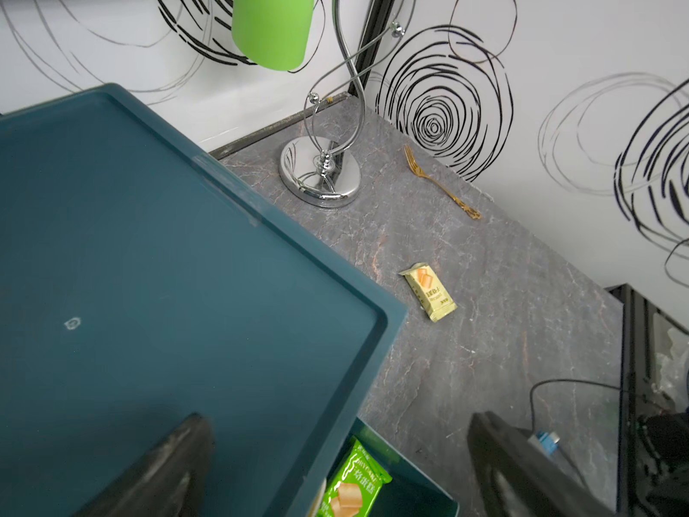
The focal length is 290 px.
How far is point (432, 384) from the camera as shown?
0.38 m

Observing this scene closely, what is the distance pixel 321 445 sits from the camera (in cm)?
10.3

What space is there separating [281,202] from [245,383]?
0.37 metres

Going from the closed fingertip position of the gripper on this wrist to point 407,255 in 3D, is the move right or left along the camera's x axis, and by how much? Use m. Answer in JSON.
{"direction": "right", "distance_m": 0.105}

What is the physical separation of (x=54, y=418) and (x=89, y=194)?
8.8 cm

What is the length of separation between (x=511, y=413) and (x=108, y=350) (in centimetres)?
45.2

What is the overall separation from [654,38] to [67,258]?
71.7cm

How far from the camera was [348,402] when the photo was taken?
113 mm

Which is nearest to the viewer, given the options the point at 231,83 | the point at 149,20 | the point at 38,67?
the point at 38,67

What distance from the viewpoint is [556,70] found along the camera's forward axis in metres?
0.51

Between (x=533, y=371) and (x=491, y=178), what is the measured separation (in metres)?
0.41

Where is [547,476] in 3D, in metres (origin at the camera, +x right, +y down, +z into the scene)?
(0.045, 0.046, 0.065)

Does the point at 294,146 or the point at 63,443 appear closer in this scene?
the point at 63,443

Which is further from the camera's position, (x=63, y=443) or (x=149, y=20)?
(x=149, y=20)

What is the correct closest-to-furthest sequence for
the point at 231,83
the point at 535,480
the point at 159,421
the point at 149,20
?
the point at 535,480 < the point at 159,421 < the point at 149,20 < the point at 231,83

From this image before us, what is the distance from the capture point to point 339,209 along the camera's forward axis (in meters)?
0.48

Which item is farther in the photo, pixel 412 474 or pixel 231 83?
pixel 231 83

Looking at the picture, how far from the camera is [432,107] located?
2.191ft

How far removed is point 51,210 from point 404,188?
517mm

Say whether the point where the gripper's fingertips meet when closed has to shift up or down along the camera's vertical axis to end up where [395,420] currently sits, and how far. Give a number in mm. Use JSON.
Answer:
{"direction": "down", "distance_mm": 126}

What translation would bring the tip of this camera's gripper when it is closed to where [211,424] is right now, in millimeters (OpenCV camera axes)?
(-44, 2, 3)

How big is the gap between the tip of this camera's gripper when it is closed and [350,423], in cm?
1.8

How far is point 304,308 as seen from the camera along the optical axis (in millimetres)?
130

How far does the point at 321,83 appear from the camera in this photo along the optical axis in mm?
628

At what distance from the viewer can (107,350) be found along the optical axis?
0.327 ft

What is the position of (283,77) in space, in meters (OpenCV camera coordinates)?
(-0.111, -0.309, 0.529)

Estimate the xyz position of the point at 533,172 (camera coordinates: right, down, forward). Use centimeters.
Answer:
(39.6, -16.9, 61.4)
